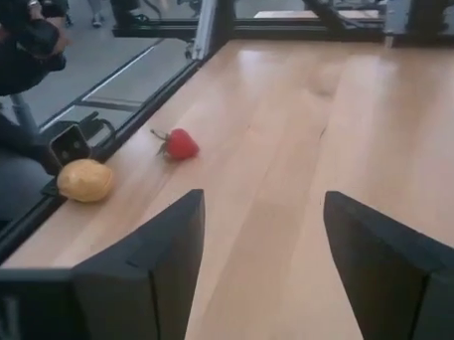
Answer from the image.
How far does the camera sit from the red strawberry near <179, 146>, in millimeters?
It's roughly 354 millimeters from the lens.
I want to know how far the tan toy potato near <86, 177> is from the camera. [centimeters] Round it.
Around 31 centimeters.
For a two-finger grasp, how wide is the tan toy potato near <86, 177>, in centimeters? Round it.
Roughly 5 centimeters.
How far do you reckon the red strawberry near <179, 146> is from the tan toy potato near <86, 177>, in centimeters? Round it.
Straight line: 10 centimeters.
